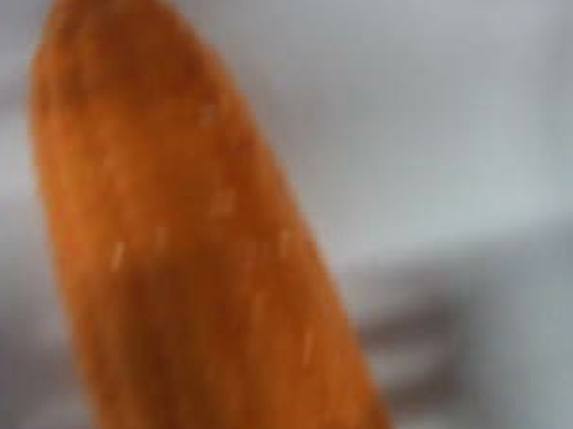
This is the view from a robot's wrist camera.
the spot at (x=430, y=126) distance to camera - 19.0 centimetres.
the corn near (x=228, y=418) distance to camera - 12.6 centimetres.
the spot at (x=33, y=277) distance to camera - 17.5 centimetres.
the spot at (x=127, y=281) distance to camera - 13.2 centimetres.
